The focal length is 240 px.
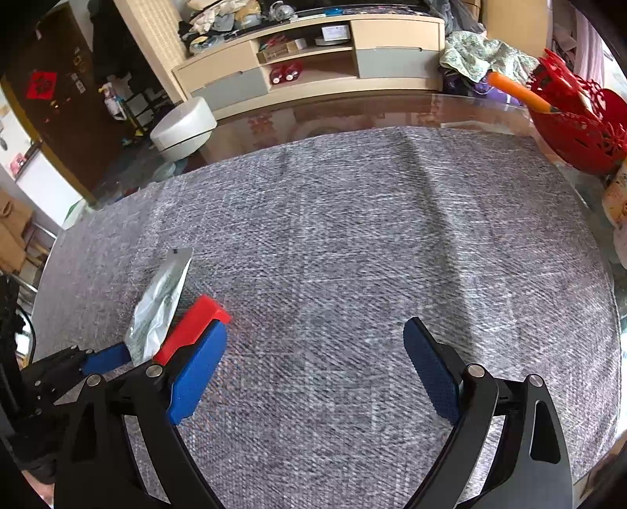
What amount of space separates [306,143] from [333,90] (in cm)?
116.2

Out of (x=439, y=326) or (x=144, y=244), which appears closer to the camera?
(x=439, y=326)

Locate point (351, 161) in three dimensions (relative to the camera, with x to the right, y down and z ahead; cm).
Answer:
(3.7, -9.3, 21.9)

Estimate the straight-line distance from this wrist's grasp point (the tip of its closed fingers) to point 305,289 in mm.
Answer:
40

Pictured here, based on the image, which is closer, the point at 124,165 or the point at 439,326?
the point at 439,326

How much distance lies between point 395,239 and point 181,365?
0.509ft

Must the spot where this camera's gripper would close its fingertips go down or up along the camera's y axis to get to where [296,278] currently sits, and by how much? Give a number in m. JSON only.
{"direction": "up", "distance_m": 0.022}

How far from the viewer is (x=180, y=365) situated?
0.072 meters

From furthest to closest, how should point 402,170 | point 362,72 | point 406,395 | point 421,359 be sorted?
point 362,72, point 402,170, point 406,395, point 421,359

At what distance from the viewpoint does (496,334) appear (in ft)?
0.389

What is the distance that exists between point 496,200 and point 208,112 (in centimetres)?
131.3

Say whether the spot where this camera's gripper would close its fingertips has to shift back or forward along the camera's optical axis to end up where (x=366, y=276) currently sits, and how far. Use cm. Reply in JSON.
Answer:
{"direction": "forward", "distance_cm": 3.2}

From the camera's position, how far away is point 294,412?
4.99 inches

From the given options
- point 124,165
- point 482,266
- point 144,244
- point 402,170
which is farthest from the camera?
point 124,165

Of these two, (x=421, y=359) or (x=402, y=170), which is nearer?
(x=421, y=359)

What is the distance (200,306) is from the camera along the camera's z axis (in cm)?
15.4

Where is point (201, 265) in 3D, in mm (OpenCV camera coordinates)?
(-98, 7, 196)

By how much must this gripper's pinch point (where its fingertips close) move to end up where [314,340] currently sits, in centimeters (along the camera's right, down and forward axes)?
(0.0, 1.6, 1.8)

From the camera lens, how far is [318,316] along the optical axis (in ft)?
0.509

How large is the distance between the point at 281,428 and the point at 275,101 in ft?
4.766

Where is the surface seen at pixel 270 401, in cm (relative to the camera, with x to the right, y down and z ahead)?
(-2.7, 9.1, 13.3)

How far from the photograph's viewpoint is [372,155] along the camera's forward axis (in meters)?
0.221

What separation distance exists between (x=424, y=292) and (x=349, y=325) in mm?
54

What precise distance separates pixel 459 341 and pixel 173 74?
5.322 ft

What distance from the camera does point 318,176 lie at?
0.711 ft

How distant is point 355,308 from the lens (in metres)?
0.152

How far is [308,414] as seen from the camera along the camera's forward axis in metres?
0.124
